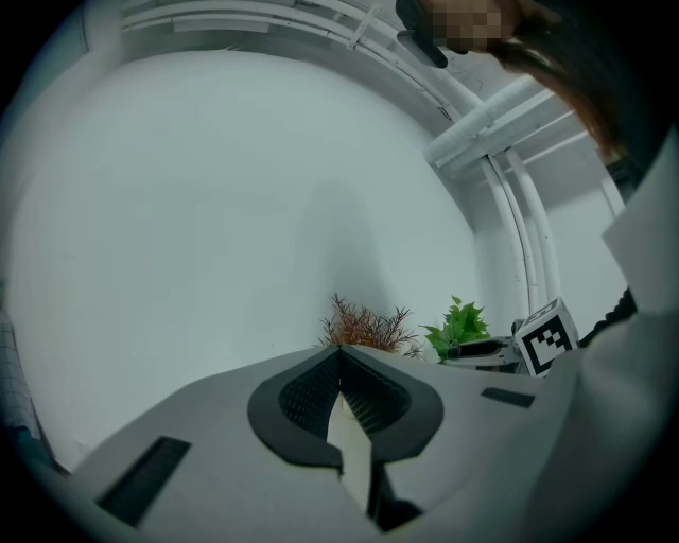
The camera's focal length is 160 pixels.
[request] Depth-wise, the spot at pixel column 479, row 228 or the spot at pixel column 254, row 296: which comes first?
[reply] the spot at pixel column 254, row 296
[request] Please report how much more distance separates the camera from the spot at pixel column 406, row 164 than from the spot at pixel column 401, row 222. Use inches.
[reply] 5.5 inches
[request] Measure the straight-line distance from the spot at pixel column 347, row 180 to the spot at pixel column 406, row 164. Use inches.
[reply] 19.3 inches
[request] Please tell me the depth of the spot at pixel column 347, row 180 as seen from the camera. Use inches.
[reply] 21.4 inches
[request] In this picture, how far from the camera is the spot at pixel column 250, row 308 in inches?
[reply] 13.4 inches
